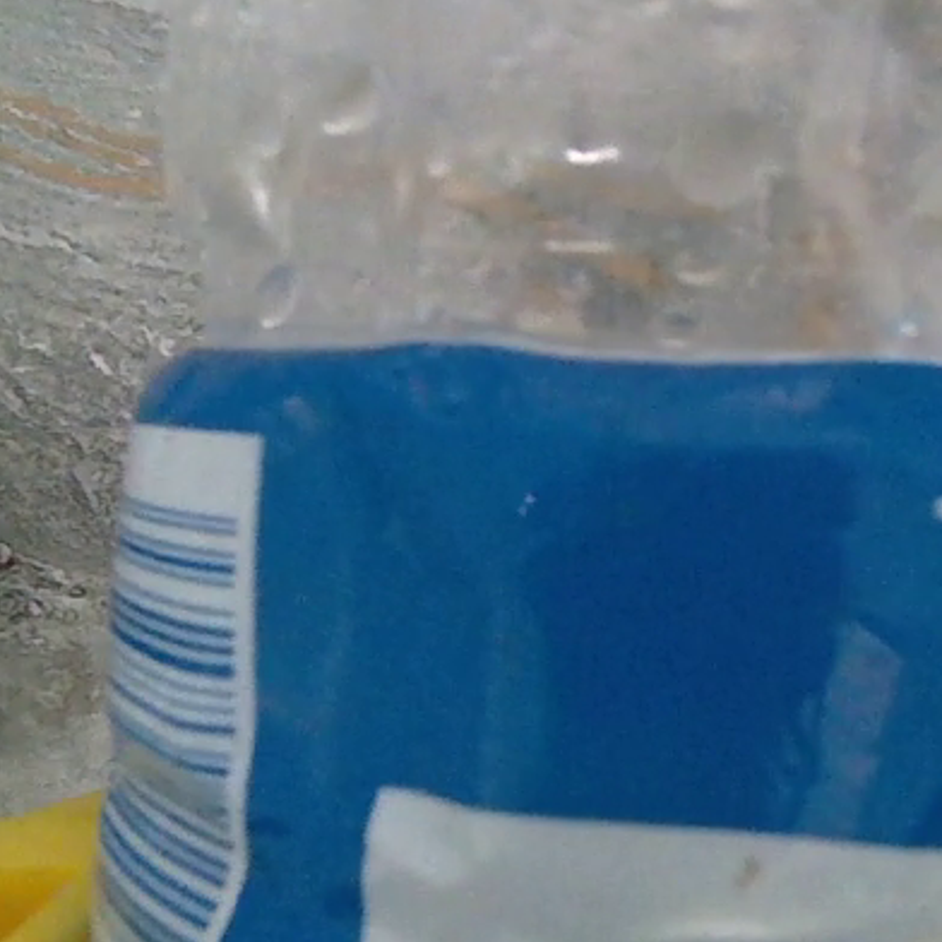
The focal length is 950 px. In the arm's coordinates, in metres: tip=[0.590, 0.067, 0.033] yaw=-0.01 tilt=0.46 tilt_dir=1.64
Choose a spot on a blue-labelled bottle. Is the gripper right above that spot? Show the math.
Blue-labelled bottle: at (635, 669)
Where the gripper would land: (589, 786)
Gap right in the image: about 0.004 m
Gap up in the image: about 0.023 m
Image right, in the arm's axes = (cos(yaw), sin(yaw)) = (cos(-0.01), sin(-0.01)) = (1.000, -0.010)
Image up, in the arm's axes = (-sin(yaw), cos(yaw)) = (0.010, 1.000)
Move = gap right * image right + gap up * image up = 0.004 * (1.000, -0.010) + 0.023 * (0.010, 1.000) = (0.004, 0.023) m
Goal = tip + move = (0.590, 0.067) + (0.004, 0.023) = (0.594, 0.090) m
Length of the move = sqrt(0.004^2 + 0.023^2) = 0.023 m
Lined up (within 0.02 m)? 0.023 >= 0.02, so no
